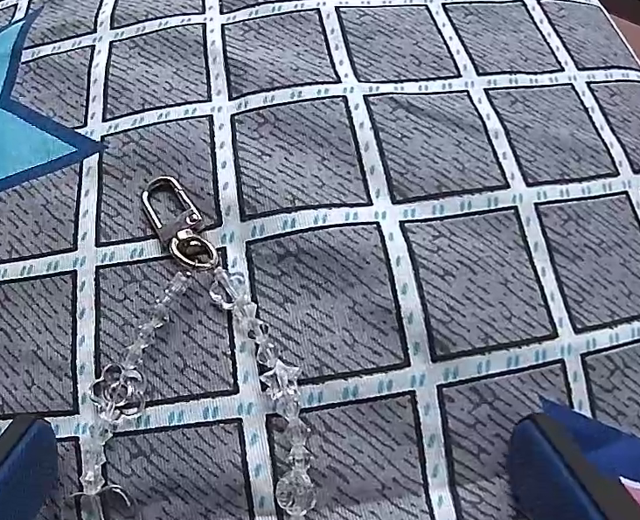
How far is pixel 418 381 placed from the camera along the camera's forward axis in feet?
0.394

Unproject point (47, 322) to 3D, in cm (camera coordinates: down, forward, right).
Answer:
(1.6, 12.3, -6.8)

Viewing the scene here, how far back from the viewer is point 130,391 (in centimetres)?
11.5

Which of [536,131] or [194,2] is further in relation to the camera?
[194,2]

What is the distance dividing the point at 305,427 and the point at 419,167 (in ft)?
0.246

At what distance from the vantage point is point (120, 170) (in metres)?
0.142

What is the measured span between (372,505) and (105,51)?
6.30 inches

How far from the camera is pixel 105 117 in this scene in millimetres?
151

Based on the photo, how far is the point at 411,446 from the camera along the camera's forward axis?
0.115m

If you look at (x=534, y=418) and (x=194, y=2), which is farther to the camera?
(x=194, y=2)

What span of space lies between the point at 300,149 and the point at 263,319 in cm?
5.0

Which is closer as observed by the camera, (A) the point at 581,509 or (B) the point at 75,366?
(A) the point at 581,509

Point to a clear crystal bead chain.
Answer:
(200,420)

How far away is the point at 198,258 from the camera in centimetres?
13.2

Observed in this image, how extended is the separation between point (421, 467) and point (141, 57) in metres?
0.148

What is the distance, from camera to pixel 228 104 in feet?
0.505

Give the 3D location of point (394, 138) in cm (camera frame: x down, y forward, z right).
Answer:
(-3.4, 14.8, 2.1)

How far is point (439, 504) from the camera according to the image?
0.108 meters
